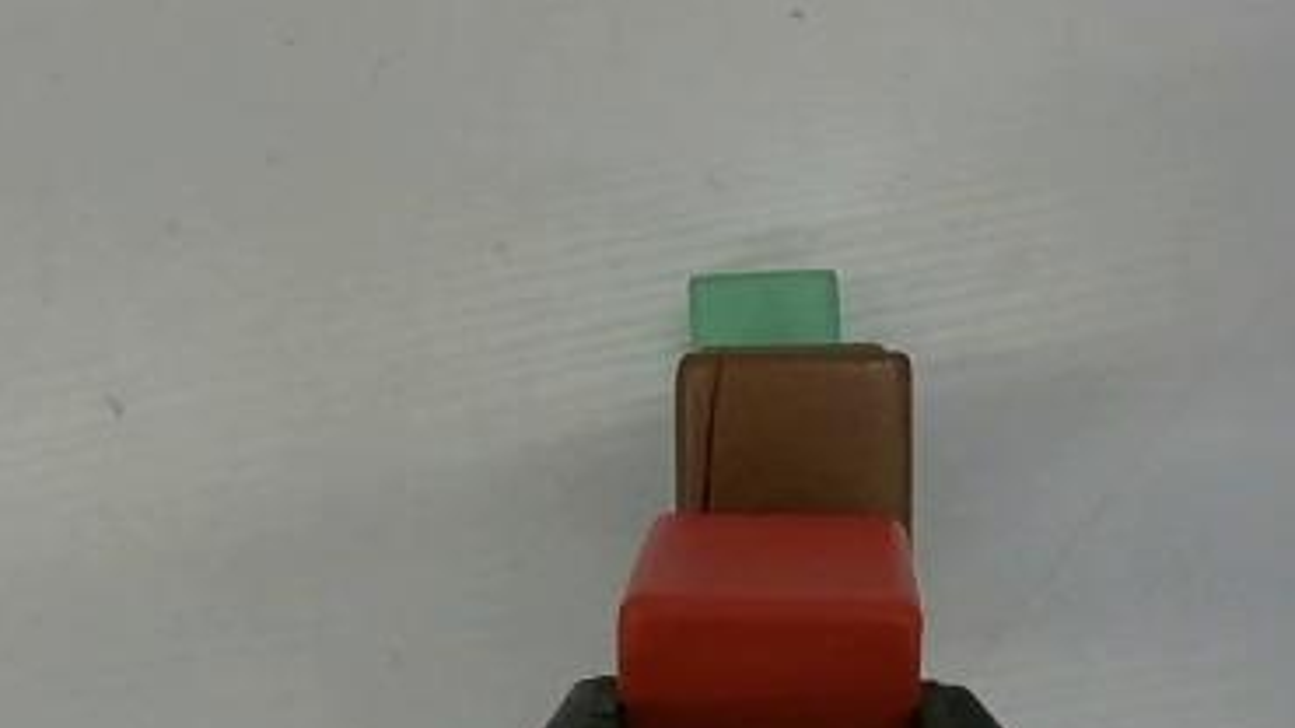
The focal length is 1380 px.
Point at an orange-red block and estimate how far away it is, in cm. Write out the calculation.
Position in the image: (775, 631)
Opposite edges: (621, 689), (918, 689)
Span in pixels = 918 - 621 = 297 px
Actual span: about 2.9 cm
Distance = focal length * actual span / span in pixels = 1380 * 2.9 / 297 = 13.5 cm
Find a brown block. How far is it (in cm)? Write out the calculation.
Position in the image: (789, 432)
Opposite edges: (677, 434), (911, 434)
Span in pixels = 911 - 677 = 234 px
Actual span: about 2.9 cm
Distance = focal length * actual span / span in pixels = 1380 * 2.9 / 234 = 17.1 cm
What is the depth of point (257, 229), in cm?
29.3
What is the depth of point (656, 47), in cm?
29.5
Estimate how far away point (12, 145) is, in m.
0.29
